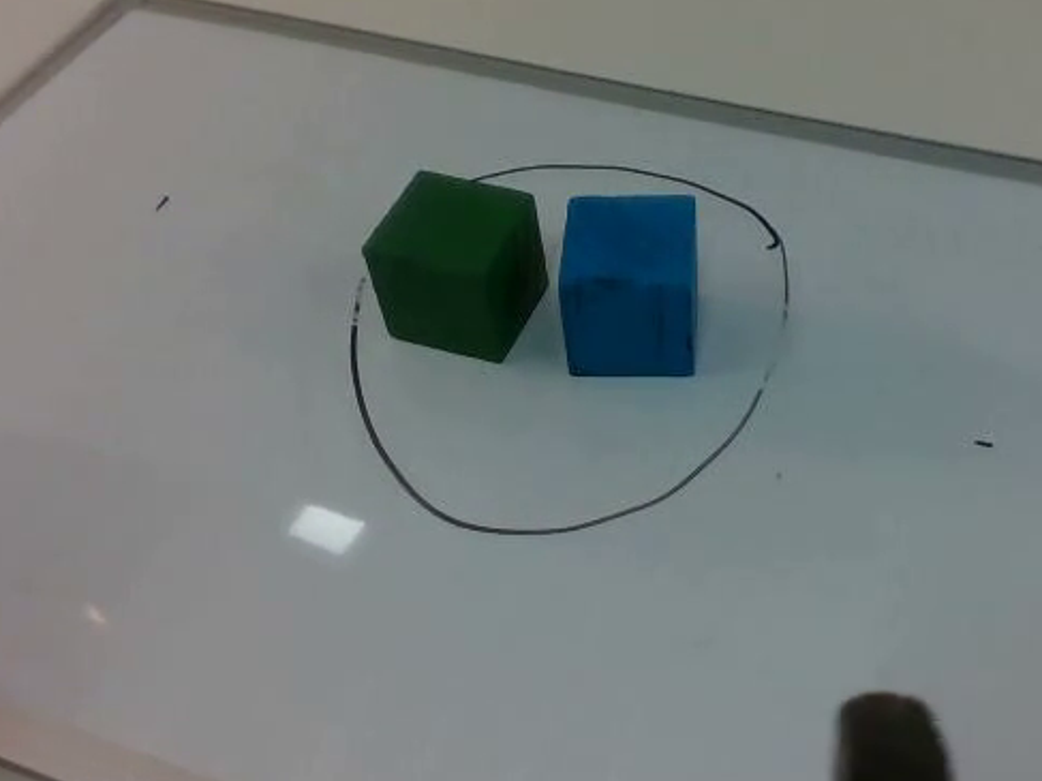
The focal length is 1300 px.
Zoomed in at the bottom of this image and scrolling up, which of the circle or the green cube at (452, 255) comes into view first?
The circle.
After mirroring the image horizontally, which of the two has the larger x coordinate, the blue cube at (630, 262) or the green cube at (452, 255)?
The green cube.
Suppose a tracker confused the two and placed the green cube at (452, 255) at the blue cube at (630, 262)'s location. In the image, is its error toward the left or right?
Right.
